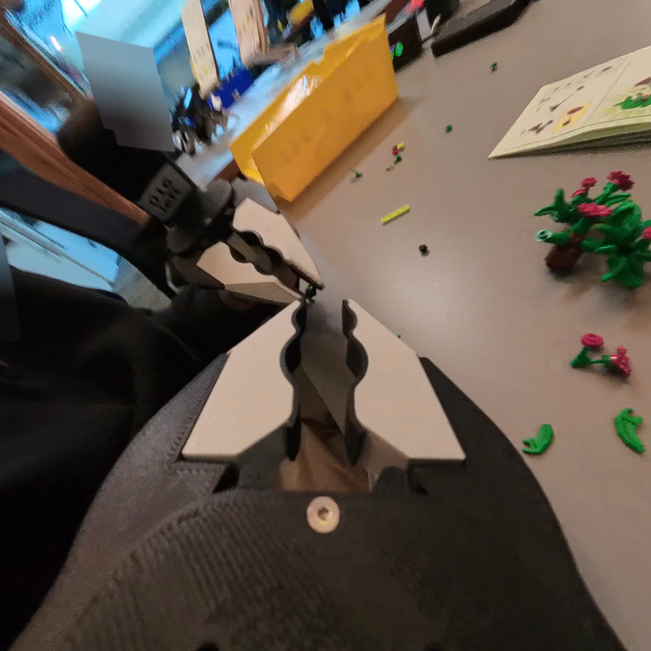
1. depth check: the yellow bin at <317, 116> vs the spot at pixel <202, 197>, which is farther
the yellow bin at <317, 116>
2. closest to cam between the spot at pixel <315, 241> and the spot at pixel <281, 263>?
the spot at pixel <281, 263>
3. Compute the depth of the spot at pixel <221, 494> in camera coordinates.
~53 millimeters
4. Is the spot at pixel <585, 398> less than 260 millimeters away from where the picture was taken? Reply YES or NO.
YES
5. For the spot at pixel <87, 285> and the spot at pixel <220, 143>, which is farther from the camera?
the spot at pixel <87, 285>
